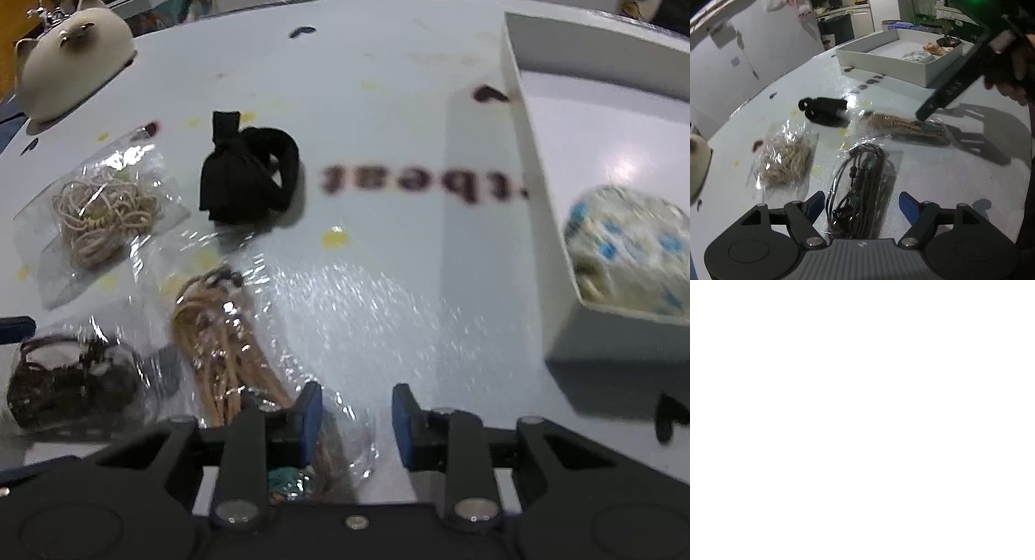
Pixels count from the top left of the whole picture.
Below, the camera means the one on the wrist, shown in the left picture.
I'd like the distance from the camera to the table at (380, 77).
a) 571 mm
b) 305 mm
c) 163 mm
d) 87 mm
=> b
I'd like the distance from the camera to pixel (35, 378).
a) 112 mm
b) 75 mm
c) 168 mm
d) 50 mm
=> c
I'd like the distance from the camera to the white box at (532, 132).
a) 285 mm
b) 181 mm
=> b
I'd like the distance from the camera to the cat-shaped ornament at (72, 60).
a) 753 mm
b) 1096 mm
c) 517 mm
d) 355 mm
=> d
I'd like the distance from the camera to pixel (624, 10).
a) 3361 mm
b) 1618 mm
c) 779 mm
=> c
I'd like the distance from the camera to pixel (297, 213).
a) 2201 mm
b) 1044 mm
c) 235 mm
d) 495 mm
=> c
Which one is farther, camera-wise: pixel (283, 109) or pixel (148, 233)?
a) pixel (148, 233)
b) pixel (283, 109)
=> b
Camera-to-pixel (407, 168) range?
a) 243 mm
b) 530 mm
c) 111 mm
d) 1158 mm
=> a
